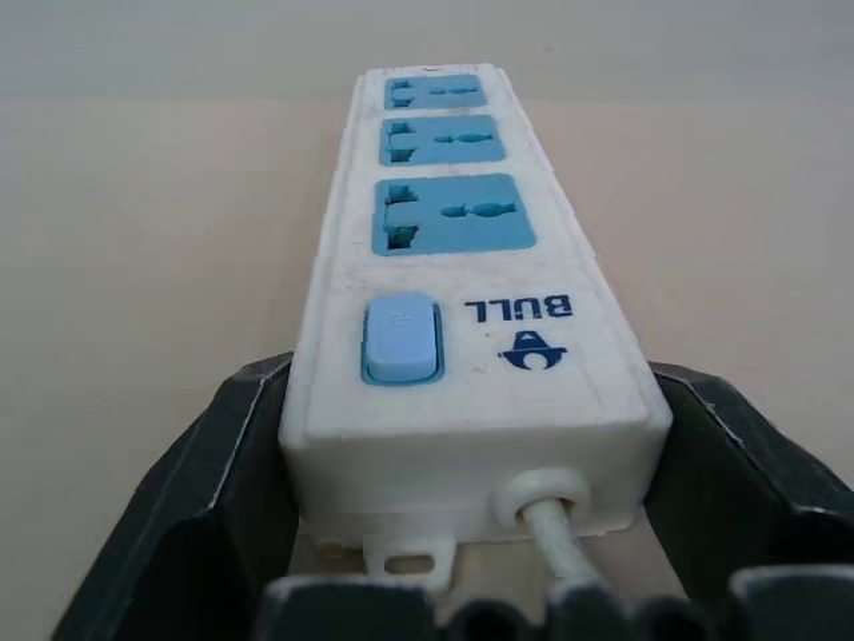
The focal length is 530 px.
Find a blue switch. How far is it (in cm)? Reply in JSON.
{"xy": [402, 350], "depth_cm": 7.8}
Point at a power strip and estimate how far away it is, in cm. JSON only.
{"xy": [473, 383], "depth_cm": 7.7}
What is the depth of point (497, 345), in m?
0.081
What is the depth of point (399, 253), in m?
0.101
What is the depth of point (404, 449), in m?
0.072
